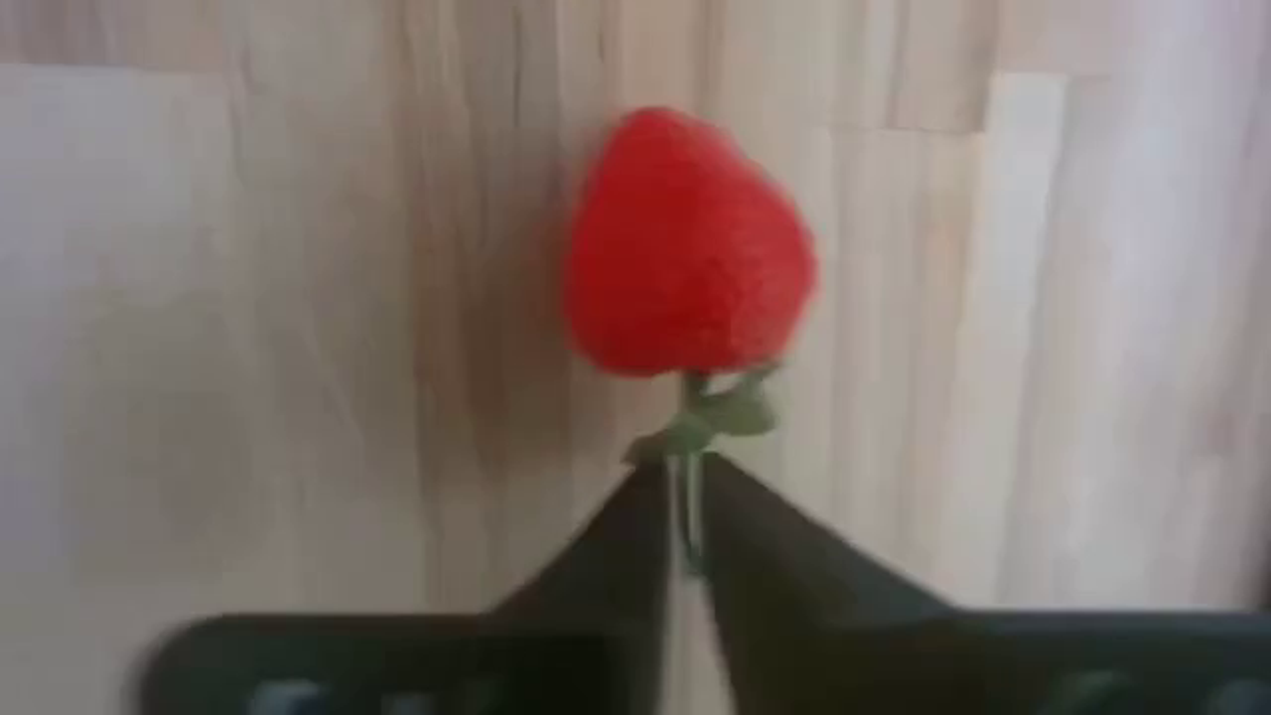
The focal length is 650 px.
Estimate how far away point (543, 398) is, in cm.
11.3
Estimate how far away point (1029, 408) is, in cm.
16.2
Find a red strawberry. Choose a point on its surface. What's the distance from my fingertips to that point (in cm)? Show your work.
Where the fingertips would meet: pixel (693, 470), depth ~ 10.9 cm
Red strawberry: pixel (690, 243), depth ~ 9.1 cm
Forward = object depth - fingertip depth = 9.1 - 10.9 = -1.8 cm
Right of the fingertips ~ -0.2 cm
Down from the fingertips ~ -3.5 cm
Distance = sqrt(forward**2 + right**2 + down**2) = sqrt((-1.8)**2 + (-0.2)**2 + (-3.5)**2) = 3.9 cm
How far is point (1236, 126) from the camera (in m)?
0.17
